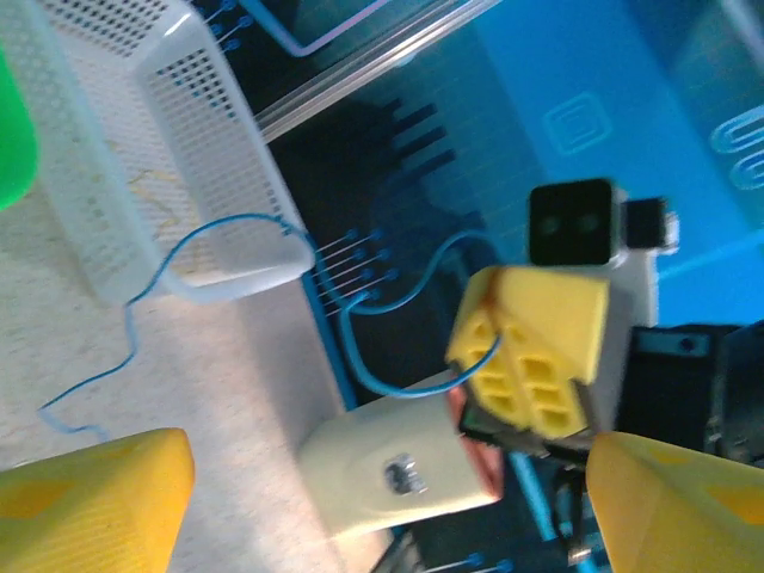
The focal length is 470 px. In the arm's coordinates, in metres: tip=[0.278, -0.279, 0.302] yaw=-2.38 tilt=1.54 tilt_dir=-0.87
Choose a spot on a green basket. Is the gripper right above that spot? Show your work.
Green basket: pixel (12, 161)
Spot straight below the gripper: left of the image
Error right in the image ≈ -0.108 m, ignoring height (the point only appears right of the landing spot because of the viewpoint)
Error up in the image ≈ 0.200 m
Image right, in the arm's axes = (cos(yaw), sin(yaw)) = (cos(-2.38), sin(-2.38)) = (-0.724, -0.690)
Image up, in the arm's axes = (-sin(yaw), cos(yaw)) = (0.690, -0.724)
Move = error right × image right + error up × image up = -0.108 × (-0.724, -0.690) + 0.200 × (0.690, -0.724) = (0.216, -0.070) m
New position = tip + move = (0.278, -0.279) + (0.216, -0.070) = (0.494, -0.349) m
Distance to move = √(0.216² + (-0.070)²) = 0.227 m
Lined up (within 0.02 m)? 0.227 ≥ 0.02, so no
